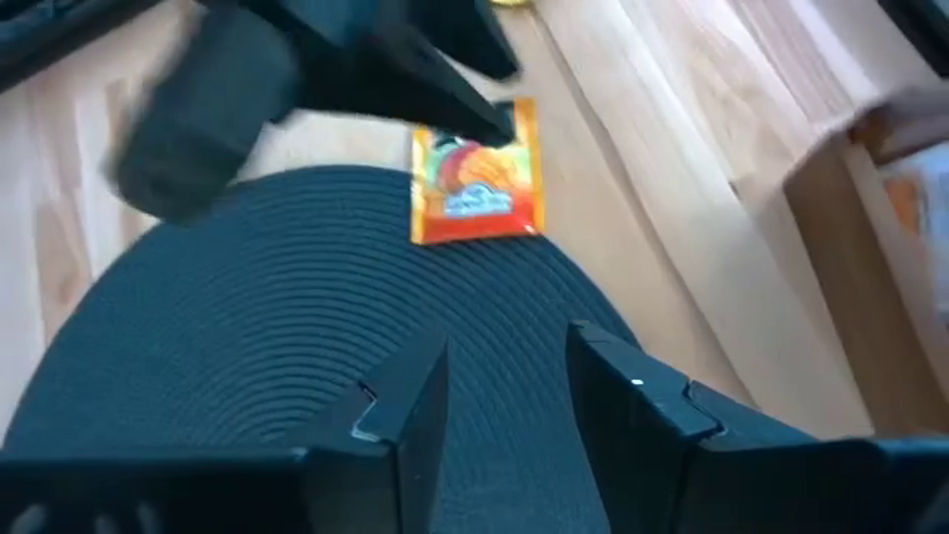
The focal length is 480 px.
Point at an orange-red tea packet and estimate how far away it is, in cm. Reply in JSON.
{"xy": [476, 183], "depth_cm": 24.2}
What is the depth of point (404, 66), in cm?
14.1
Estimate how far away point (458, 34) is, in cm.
18.5
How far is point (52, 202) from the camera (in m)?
0.324
